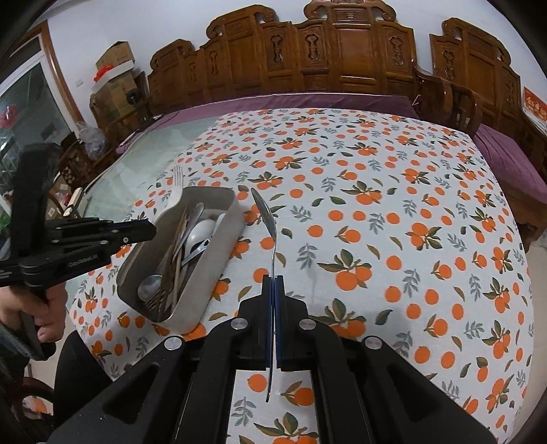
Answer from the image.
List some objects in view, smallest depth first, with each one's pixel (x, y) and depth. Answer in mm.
gray utensil tray: [143, 261]; 274 mm
purple seat cushion: [400, 106]; 749 mm

